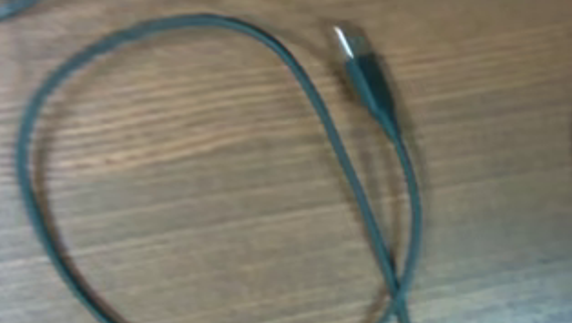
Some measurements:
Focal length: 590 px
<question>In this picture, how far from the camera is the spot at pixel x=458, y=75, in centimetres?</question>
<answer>26.0</answer>
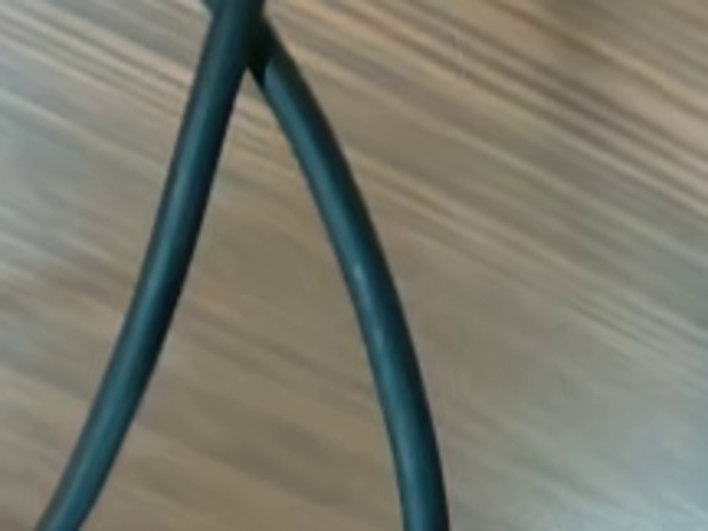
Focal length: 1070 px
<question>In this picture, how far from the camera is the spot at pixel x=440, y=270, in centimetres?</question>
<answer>17.4</answer>
